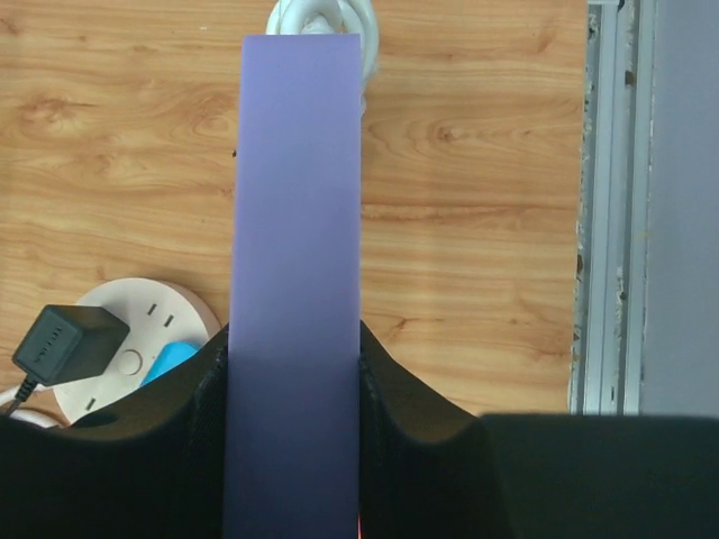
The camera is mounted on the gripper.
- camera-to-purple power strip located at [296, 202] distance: 4.4 inches.
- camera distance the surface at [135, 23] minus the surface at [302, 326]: 8.5 inches.
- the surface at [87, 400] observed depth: 10.6 inches.
